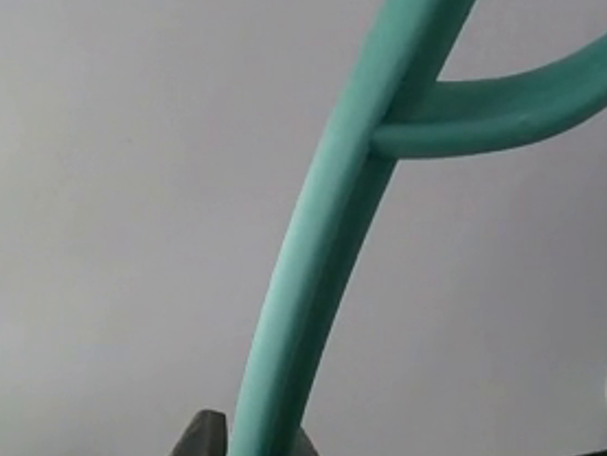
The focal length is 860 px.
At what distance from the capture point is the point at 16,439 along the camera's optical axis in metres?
0.877

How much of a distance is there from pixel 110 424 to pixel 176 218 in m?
0.229

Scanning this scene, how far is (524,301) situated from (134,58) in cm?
46.6

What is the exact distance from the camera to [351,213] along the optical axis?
0.284ft

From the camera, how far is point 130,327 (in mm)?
874

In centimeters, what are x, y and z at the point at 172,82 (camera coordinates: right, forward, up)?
(-12.9, 85.0, 14.1)

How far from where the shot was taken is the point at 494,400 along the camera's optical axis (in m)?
0.911

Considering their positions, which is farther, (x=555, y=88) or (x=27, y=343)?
(x=27, y=343)

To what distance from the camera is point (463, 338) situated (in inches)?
35.50

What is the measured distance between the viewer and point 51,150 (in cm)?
84.9

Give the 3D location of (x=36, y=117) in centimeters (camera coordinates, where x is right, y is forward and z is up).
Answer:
(-26.3, 84.4, 10.8)

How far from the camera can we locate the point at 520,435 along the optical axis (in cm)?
91.8

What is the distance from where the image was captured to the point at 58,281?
86.4 centimetres

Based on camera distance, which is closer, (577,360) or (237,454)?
(237,454)

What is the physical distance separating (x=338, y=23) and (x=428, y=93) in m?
0.794

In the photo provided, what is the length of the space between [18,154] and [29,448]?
30.6 cm
